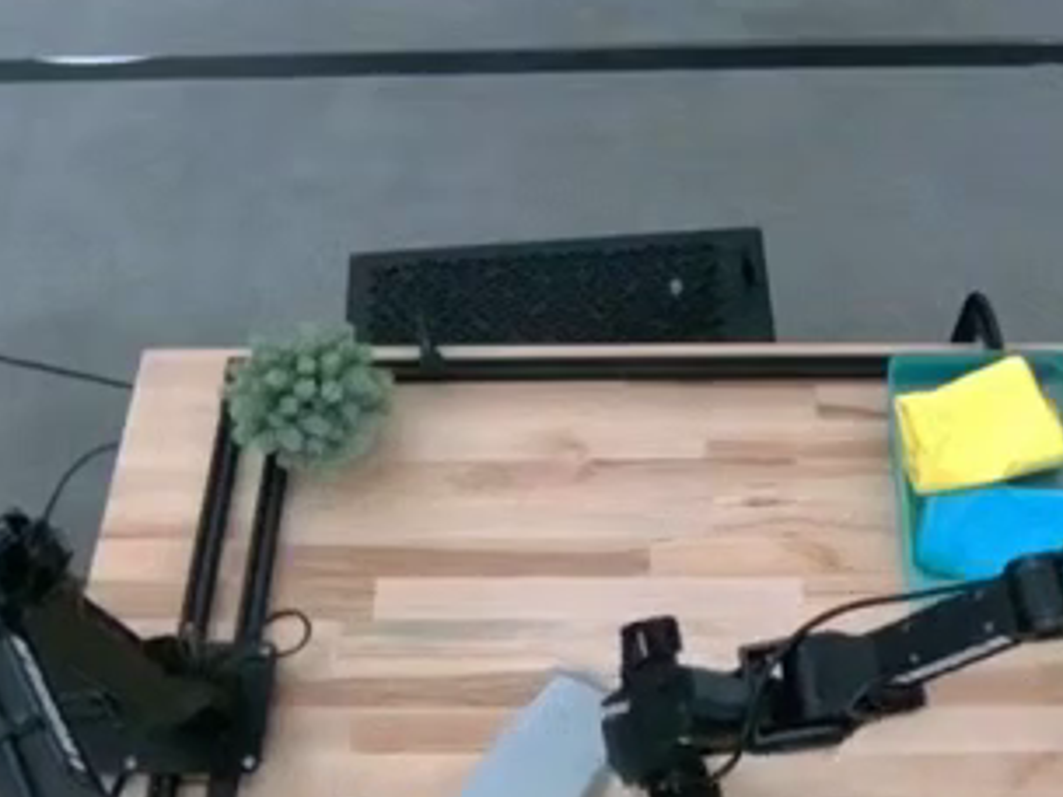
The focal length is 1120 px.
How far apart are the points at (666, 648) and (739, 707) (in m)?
0.13
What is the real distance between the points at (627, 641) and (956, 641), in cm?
29.7
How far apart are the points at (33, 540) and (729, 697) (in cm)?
45.8
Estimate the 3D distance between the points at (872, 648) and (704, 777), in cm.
24.3
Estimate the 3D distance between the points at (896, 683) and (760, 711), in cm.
10.2
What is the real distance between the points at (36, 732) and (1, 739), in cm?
1.7
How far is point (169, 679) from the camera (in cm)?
87.9
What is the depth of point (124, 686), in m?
0.85
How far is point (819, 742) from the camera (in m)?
0.81
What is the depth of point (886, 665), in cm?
77.3
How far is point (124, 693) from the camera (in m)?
0.86
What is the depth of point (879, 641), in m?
0.78
